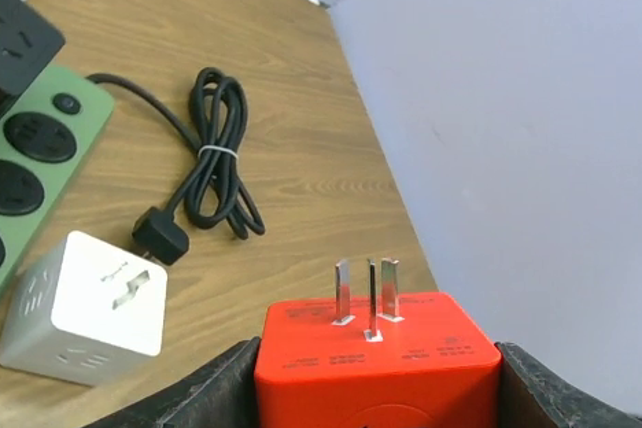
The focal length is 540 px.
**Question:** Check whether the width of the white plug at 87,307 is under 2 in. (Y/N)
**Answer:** N.

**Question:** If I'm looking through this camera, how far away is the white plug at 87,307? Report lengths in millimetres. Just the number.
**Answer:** 274

